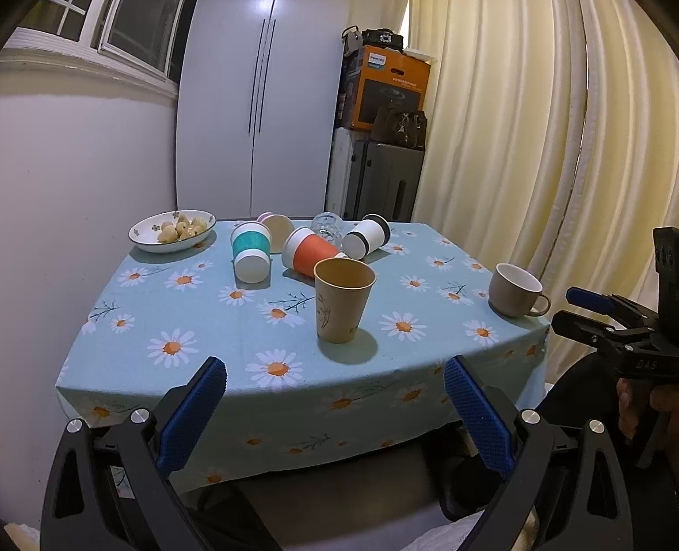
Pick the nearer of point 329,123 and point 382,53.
point 382,53
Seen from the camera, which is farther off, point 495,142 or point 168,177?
point 168,177
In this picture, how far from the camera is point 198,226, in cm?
50cm
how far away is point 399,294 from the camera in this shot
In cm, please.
45cm
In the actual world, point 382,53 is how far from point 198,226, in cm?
142cm
